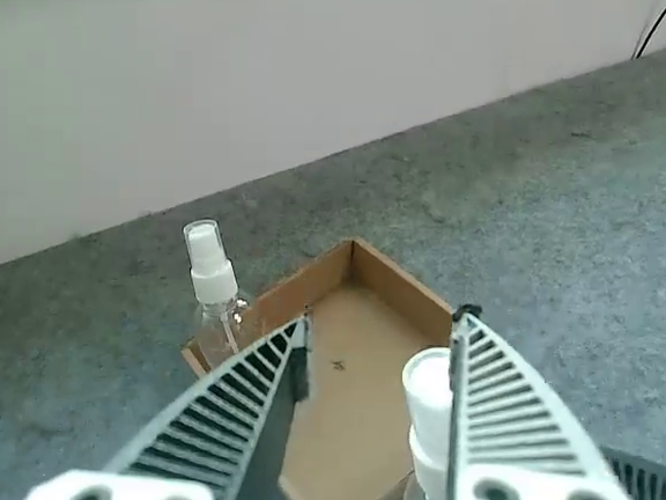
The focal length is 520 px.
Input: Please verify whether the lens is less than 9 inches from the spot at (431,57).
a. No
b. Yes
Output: a
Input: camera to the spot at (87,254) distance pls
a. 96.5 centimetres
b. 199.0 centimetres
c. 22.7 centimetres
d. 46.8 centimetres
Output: d
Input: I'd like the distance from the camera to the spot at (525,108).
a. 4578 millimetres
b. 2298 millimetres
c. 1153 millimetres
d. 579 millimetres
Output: d
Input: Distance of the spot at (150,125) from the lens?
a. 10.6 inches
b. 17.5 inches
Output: b
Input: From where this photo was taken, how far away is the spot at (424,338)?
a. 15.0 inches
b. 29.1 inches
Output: a
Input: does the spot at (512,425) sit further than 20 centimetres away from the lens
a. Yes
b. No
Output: b
